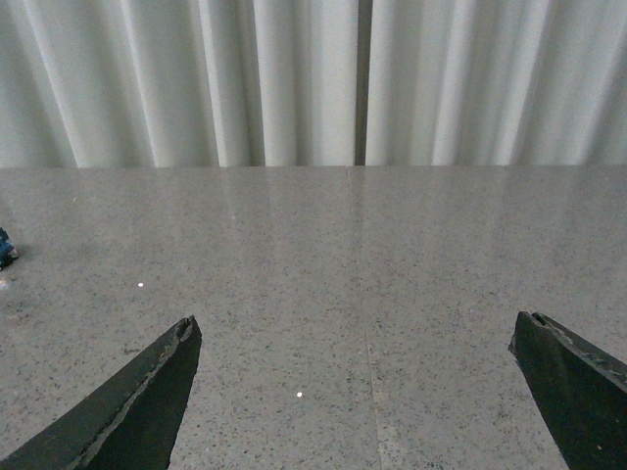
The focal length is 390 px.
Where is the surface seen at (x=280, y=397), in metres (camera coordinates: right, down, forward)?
(-0.023, 0.111, 0.274)

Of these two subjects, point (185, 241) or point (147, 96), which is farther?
point (147, 96)

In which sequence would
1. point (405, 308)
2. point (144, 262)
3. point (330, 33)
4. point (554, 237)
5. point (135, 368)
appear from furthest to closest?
point (330, 33) > point (554, 237) > point (144, 262) > point (405, 308) > point (135, 368)

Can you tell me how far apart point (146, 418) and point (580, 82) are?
2.563 feet

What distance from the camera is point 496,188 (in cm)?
59.0

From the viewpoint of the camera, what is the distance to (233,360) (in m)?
0.303

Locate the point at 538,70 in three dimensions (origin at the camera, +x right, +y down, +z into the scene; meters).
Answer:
(0.358, -0.269, 0.616)

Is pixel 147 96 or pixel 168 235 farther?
pixel 147 96

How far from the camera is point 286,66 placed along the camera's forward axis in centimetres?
62.7

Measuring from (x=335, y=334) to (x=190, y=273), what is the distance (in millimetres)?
170

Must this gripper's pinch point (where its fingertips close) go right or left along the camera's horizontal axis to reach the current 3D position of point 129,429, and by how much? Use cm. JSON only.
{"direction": "left", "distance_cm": 4.1}

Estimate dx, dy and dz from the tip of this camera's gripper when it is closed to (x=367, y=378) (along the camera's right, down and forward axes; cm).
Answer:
(3.2, 8.0, 18.6)

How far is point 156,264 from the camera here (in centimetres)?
41.8

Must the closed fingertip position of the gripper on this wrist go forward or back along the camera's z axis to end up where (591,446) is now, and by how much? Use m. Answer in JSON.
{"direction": "back", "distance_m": 0.023}

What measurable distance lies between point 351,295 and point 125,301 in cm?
21.3

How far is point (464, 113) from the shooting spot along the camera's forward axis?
65.9 centimetres

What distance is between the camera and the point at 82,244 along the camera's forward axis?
0.457 m

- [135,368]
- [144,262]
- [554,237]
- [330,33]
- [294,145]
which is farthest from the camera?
[294,145]

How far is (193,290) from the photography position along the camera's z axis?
1.247 feet

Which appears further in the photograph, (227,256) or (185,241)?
(185,241)

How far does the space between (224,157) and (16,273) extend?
372 mm

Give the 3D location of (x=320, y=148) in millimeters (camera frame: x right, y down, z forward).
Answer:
(12, -165, 704)

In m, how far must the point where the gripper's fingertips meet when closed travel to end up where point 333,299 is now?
0.268

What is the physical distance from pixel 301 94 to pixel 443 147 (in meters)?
0.263

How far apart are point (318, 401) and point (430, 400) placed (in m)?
0.078

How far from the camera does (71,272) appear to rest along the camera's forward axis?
407 millimetres

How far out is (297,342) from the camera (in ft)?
1.047
